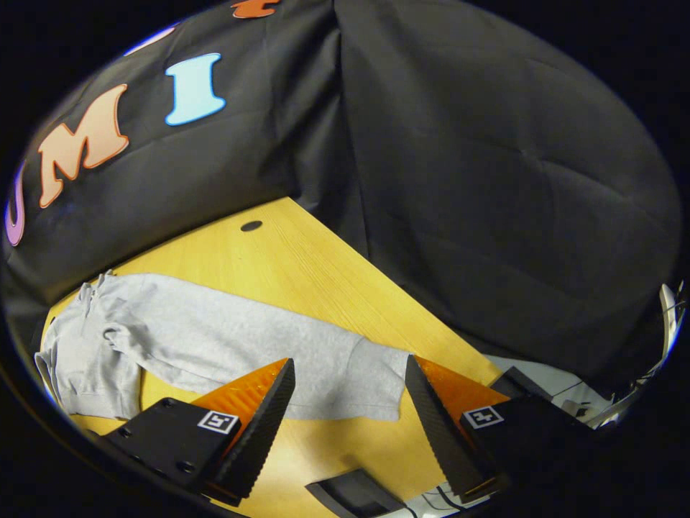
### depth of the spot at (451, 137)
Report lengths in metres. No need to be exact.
0.44 metres

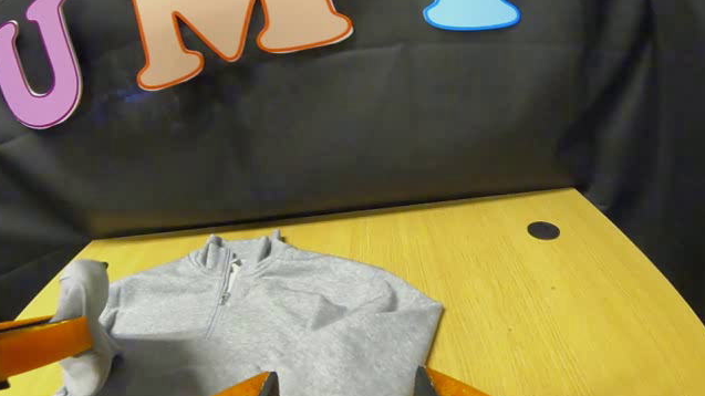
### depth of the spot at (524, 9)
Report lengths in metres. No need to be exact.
0.49 metres

